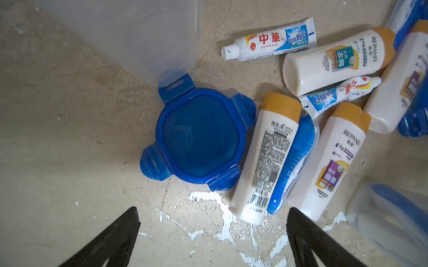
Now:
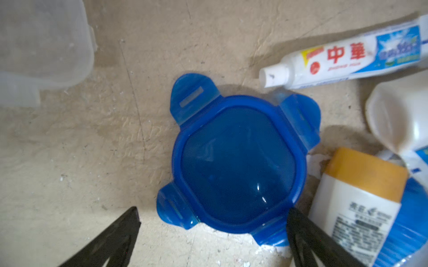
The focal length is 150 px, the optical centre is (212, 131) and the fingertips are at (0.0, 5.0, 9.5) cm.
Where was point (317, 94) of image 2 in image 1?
[256, 64]
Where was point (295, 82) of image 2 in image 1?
[243, 56]
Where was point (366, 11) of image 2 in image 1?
[282, 14]
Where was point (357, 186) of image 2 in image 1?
[275, 111]
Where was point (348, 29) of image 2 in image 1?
[272, 24]
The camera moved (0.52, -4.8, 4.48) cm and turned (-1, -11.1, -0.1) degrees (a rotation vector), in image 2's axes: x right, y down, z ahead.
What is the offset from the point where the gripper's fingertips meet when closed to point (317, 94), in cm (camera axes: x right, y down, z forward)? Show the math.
Match in image 1: (256, 64)
Lens distortion: small, but non-square pixels can throw off triangulation
Estimated depth ≈ 10.0 cm
Right of the camera ≈ 7.0 cm
Down from the camera ≈ -2.3 cm
Offset = (right, down, depth) - fingertips = (7.0, -2.3, 10.0) - (0.0, 5.0, 9.5) = (7.0, -7.3, 0.5) cm
Would the fingertips close on that exact spot? no
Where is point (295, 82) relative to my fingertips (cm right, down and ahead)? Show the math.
Match in image 1: (243, 56)
Lens distortion: small, but non-square pixels can throw off triangulation
Estimated depth ≈ 8.5 cm
Right of the camera ≈ 4.7 cm
Down from the camera ≈ -2.6 cm
Offset = (right, down, depth) - fingertips = (4.7, -2.6, 8.5) - (0.0, 5.0, 9.5) = (4.7, -7.6, -1.0) cm
Would the fingertips close on that exact spot? no
